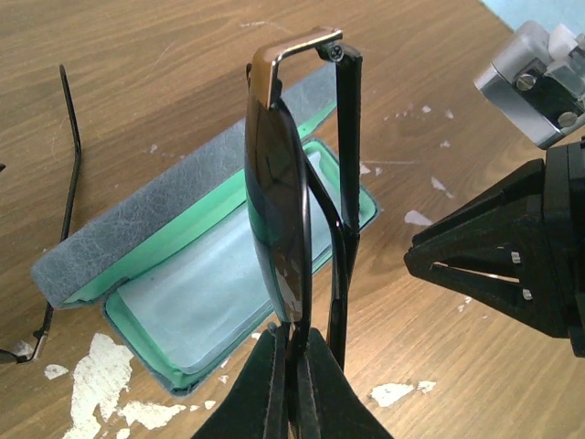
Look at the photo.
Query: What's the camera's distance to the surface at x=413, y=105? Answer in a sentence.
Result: Measured from the camera, the surface at x=413, y=105 is 27.9cm away.
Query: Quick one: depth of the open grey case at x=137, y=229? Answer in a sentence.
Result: The range from the camera to the open grey case at x=137, y=229 is 12.7cm.
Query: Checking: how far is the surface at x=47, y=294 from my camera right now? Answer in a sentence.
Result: In camera coordinates, the surface at x=47, y=294 has a depth of 11.7cm.
